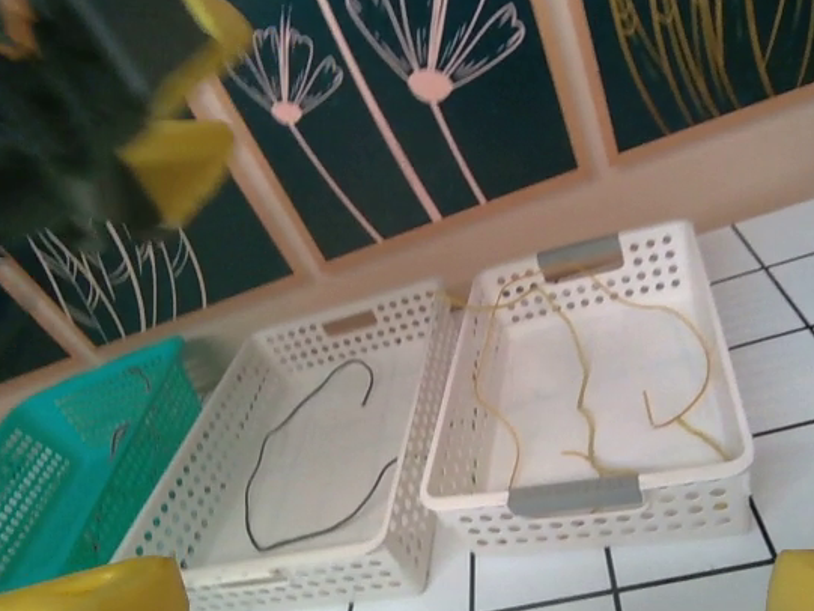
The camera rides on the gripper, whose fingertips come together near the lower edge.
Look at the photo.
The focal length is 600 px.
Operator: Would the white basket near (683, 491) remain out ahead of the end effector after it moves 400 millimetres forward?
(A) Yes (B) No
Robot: B
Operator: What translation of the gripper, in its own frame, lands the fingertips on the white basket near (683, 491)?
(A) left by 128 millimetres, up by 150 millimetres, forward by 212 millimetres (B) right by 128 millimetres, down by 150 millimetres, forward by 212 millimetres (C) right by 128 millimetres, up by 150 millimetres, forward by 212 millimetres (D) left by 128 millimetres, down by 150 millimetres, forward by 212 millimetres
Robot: B
